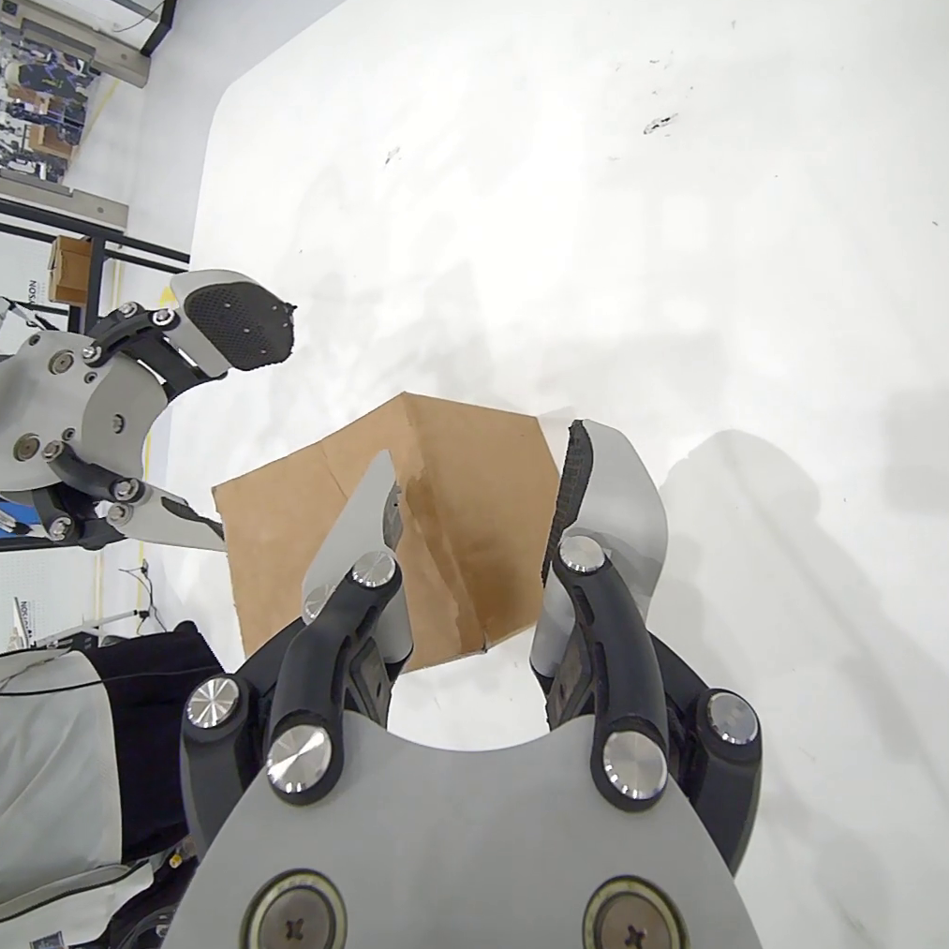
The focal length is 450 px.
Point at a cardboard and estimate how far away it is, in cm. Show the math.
Position in the image: (68, 254)
Opposite edges: (66, 302), (72, 238)
Size in pixels = √((72 - 66)² + (302 - 238)²) = 64 px
True size ≈ 15.5 cm
Distance from the camera = focal length × true size / size in pixels = 450 × 15.5 / 64 = 109.0 cm
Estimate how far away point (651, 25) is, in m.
0.165
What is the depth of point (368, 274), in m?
0.285
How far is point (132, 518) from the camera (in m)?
0.165
